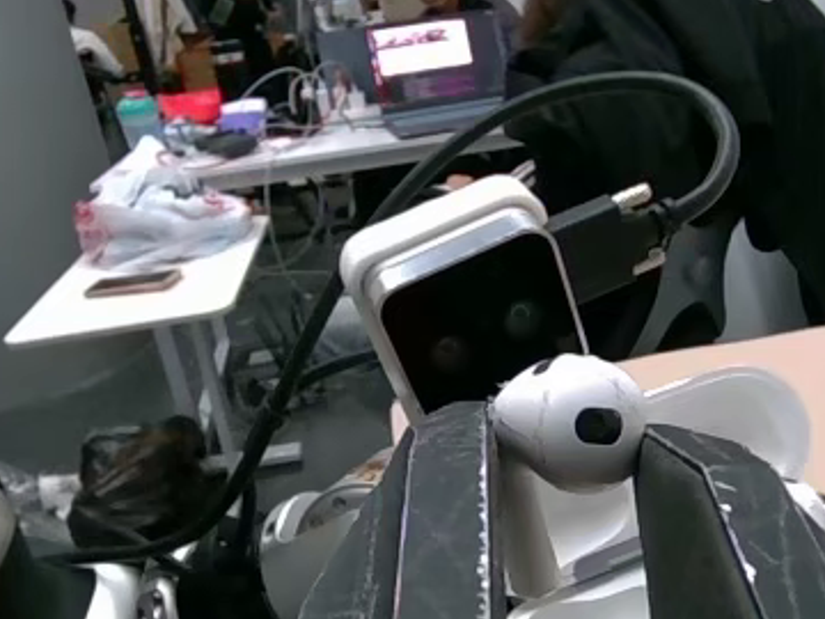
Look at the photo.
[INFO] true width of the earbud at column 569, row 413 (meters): 0.016
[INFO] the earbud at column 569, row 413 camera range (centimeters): 9.7
